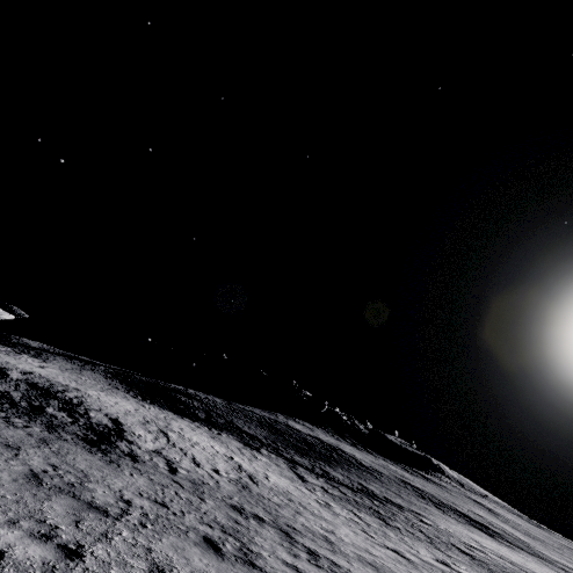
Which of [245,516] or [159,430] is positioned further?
[159,430]

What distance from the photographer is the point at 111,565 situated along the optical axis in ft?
17.8

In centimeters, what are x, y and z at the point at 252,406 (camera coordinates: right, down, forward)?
(-488, 1852, 5550)

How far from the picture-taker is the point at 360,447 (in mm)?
57833

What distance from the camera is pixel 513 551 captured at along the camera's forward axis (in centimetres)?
2764

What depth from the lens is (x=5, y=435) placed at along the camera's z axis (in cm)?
1081

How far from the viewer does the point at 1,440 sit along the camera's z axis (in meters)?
10.2

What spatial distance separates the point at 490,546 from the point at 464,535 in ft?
6.01

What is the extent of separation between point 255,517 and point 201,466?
6.47m

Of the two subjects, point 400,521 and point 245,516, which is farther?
point 400,521

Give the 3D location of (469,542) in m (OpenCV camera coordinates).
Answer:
(12.31, 17.29, 22.94)

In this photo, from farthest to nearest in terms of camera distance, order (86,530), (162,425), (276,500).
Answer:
(162,425), (276,500), (86,530)

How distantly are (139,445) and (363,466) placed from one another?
3074 cm

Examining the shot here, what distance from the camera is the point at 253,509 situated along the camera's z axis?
12264 mm

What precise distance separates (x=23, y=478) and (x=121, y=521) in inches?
92.6

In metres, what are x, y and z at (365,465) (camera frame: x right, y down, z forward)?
(9.34, 20.98, 41.04)

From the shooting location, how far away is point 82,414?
18.8 metres

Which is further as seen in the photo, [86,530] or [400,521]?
[400,521]

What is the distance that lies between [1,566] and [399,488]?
38566mm

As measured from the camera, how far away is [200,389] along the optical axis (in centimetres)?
5627

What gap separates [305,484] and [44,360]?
27.1 m

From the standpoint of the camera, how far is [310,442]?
4166cm

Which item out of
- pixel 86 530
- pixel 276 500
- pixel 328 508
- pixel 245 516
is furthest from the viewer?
pixel 328 508
